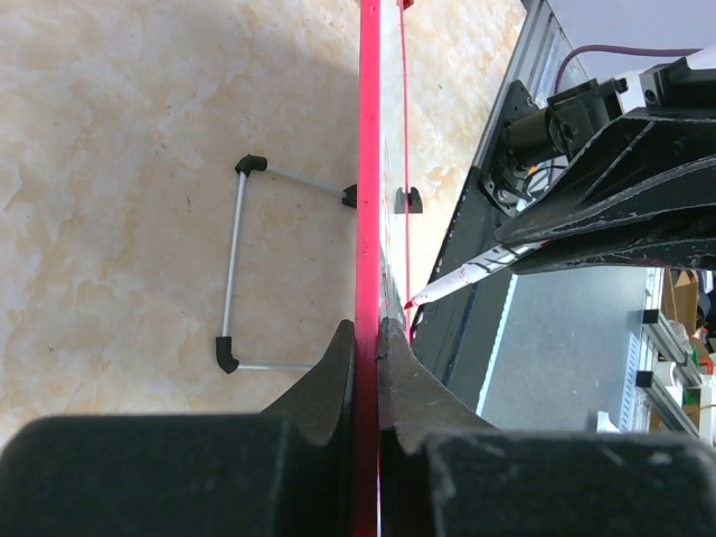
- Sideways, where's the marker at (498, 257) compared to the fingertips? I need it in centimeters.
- right: 5.9 cm
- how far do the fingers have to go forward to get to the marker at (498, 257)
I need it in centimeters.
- 6.5 cm
